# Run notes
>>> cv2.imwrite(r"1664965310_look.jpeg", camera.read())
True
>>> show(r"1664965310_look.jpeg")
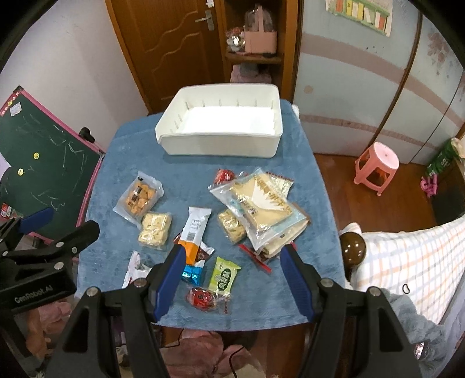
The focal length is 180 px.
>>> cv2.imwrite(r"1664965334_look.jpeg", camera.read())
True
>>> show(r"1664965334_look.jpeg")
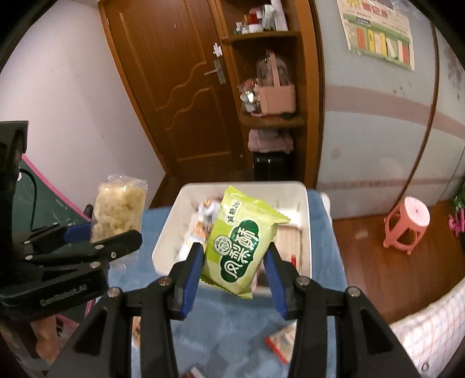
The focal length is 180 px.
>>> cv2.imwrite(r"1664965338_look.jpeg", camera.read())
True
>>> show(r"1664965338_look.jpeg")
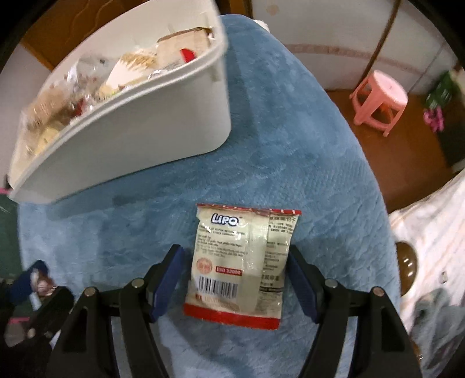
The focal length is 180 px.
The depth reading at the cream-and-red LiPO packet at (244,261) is 10.3cm.
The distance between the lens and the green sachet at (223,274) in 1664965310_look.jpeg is 29.7cm.
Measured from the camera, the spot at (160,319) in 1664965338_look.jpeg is 11.2cm away.
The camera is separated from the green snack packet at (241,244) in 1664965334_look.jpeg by 10.4cm.
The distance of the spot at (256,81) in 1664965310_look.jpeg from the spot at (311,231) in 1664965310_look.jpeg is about 105.1cm.
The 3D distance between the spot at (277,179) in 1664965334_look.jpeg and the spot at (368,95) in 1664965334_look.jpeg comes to 76.9cm.
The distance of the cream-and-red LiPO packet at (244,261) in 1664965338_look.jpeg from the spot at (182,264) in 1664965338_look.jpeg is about 4.1cm.
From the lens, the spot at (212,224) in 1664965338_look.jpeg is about 11.0cm away.
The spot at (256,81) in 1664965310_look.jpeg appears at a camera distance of 96.9cm.
